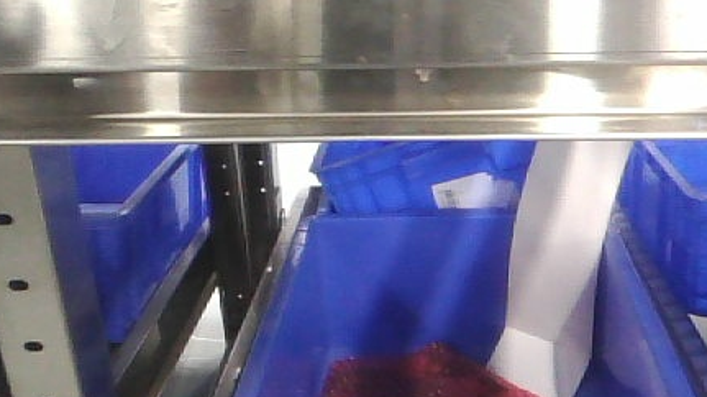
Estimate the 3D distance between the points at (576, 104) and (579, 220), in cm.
55.4
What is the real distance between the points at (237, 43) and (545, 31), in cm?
12.0
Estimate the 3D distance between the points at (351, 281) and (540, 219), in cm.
23.3
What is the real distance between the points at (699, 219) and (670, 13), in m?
0.77
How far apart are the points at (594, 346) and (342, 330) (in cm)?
29.5
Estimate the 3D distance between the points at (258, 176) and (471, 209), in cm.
43.3
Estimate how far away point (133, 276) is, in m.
0.99
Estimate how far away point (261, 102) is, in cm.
35.2
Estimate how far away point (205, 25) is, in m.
0.31
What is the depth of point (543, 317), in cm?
92.0
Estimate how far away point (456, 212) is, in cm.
96.9
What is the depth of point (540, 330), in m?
0.93
